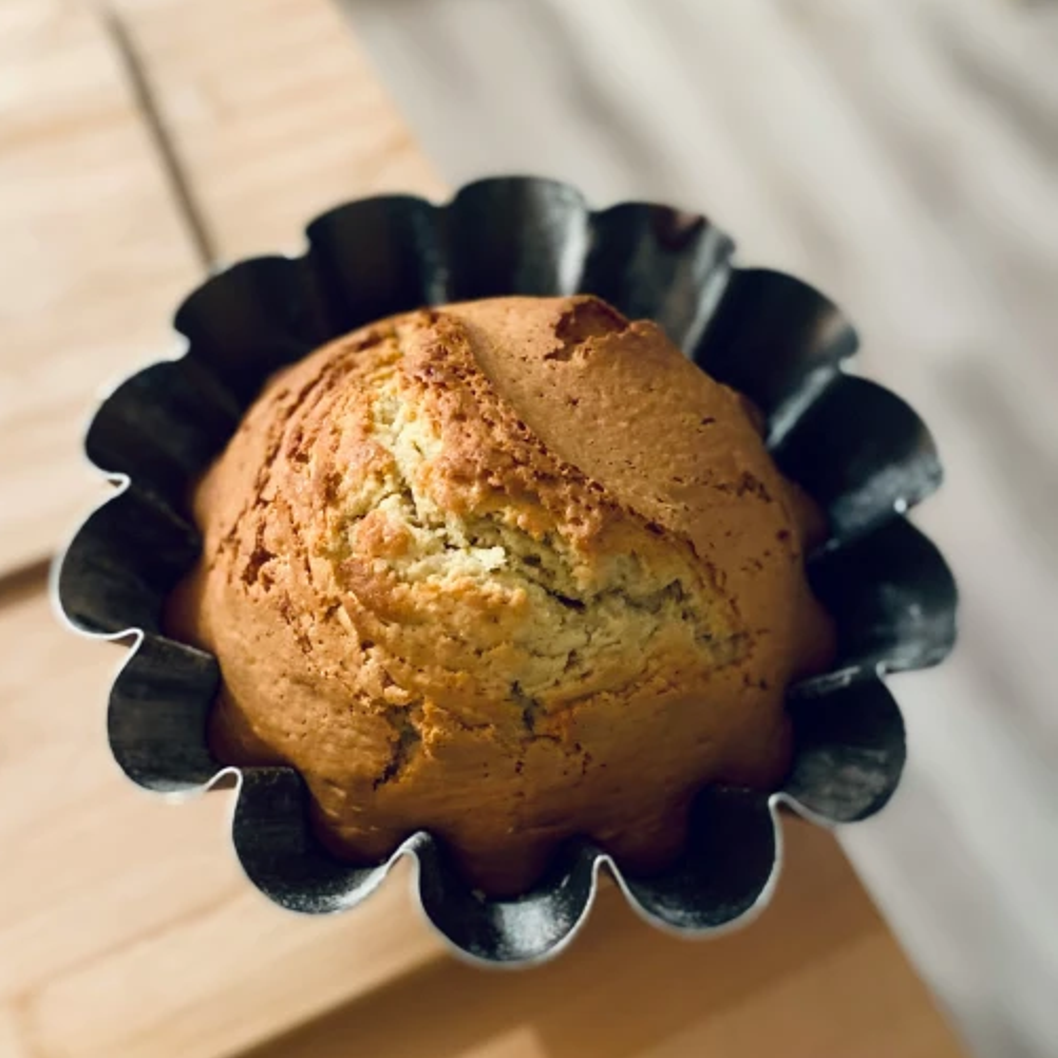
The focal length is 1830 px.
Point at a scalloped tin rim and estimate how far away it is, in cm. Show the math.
Position in the image: (792, 419)
Edges: (488, 964), (647, 203)
Apparent size = √((647 − 488)² + (964 − 203)²) = 777 px
True size ≈ 16.3 cm
Distance = focal length × true size / apparent size = 1830 × 16.3 / 777 = 38.4 cm
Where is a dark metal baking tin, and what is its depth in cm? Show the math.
Position in the image: (467, 267)
Edges: (93, 463), (949, 577)
Apparent size = √((949 − 93)² + (577 − 463)²) = 864 px
True size ≈ 18.0 cm
Distance = focal length × true size / apparent size = 1830 × 18.0 / 864 = 38.1 cm
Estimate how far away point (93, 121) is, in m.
0.486
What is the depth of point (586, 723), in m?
0.338
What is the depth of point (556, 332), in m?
0.349
